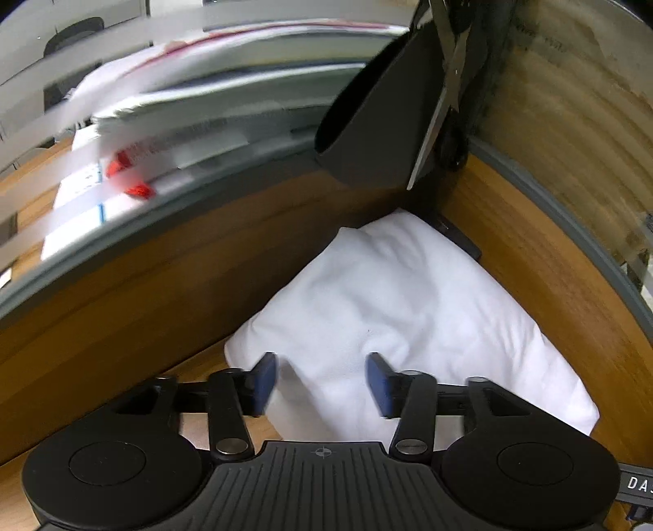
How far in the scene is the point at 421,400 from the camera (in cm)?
7.6

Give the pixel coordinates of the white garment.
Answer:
(392, 302)

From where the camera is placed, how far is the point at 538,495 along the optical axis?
1.32 inches

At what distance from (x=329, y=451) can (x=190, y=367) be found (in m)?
0.186

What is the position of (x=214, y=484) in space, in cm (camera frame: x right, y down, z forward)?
(-2.0, 3.8, 4.3)

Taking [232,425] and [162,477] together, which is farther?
[232,425]

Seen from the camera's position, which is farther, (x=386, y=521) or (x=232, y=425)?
(x=232, y=425)

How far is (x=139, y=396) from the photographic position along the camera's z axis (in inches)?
2.84

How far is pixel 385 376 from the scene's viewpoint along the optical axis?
101mm

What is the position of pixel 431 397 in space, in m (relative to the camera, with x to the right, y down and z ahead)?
(0.030, 0.035, 0.078)

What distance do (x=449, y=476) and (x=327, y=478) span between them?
0.023 meters

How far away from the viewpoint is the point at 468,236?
0.239 m

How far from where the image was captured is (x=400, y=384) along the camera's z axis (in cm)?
9.7

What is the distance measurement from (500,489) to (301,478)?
0.122 feet

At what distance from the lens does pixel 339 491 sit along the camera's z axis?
0.044m

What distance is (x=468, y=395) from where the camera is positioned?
3.02 inches

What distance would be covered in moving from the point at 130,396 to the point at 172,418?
0.72 inches
